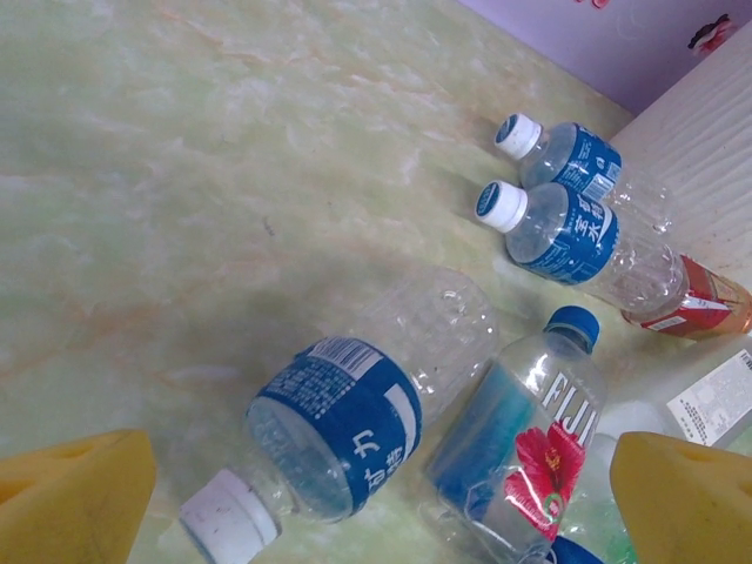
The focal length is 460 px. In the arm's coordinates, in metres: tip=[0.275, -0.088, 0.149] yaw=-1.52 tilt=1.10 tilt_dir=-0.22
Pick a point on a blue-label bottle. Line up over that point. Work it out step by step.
Blue-label bottle: at (342, 422)
Spot straight below the gripper: (263, 474)
Offset right in the picture ≈ 0.022 m
Offset up in the picture ≈ 0.017 m
Picture right, in the arm's axes = (cos(yaw), sin(yaw)) = (cos(-1.52), sin(-1.52)) = (0.051, -0.999)
Picture up, in the arm's axes = (-sin(yaw), cos(yaw)) = (0.999, 0.051)
Move = offset right × picture right + offset up × picture up = 0.022 × (0.051, -0.999) + 0.017 × (0.999, 0.051) = (0.018, -0.021) m
Target = tip + move = (0.275, -0.088) + (0.018, -0.021) = (0.293, -0.109) m
Length of the move = √(0.018² + (-0.021)²) = 0.028 m
Lined up before moving (within 0.02 m)? 0.028 ≥ 0.02, so no
